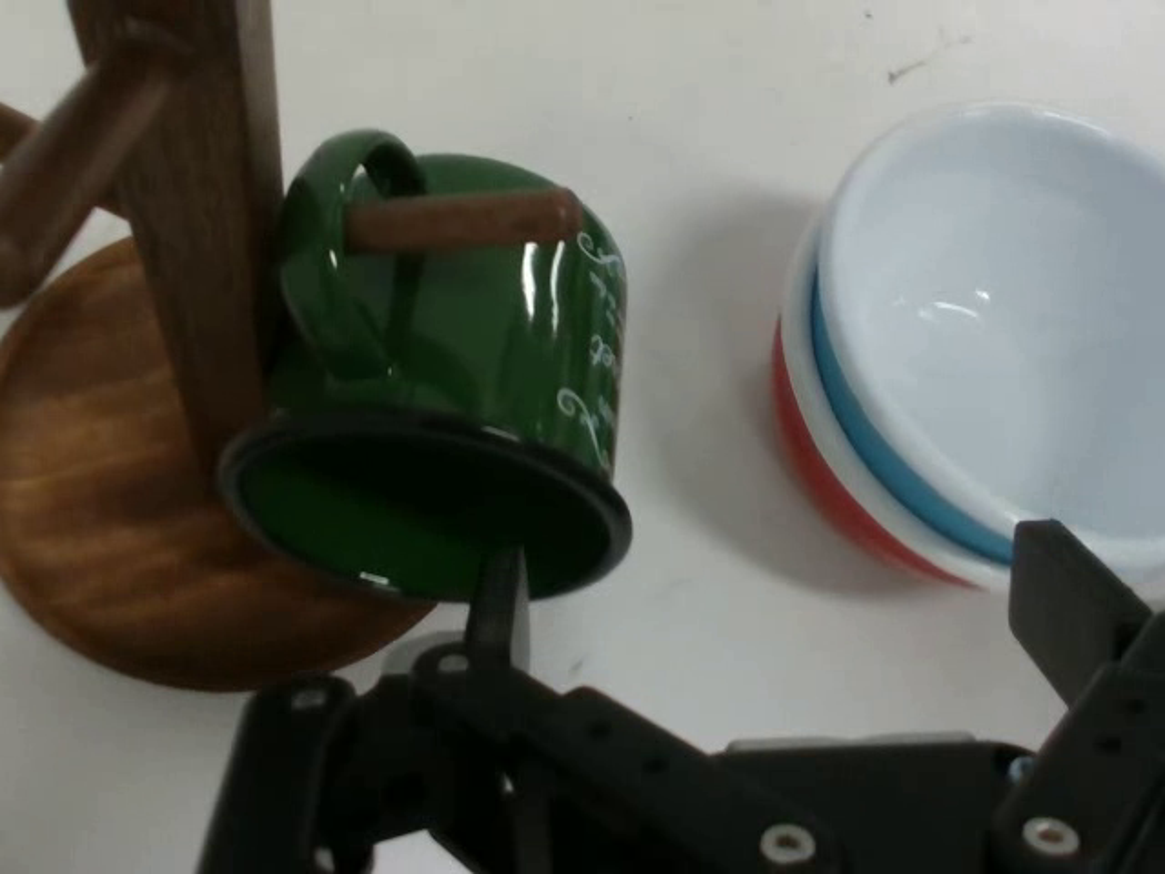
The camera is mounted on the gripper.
### how far apart the tree post at (193, 201) and the bowls at (912, 476)
Answer in cm. Round it.
Approximately 19cm.

### between the green mug at (512, 339) and the bowls at (912, 476) which is further from camera
The bowls.

### Let me know the length of the peg at (463, 221). Answer in cm. Round it.
Approximately 4cm.

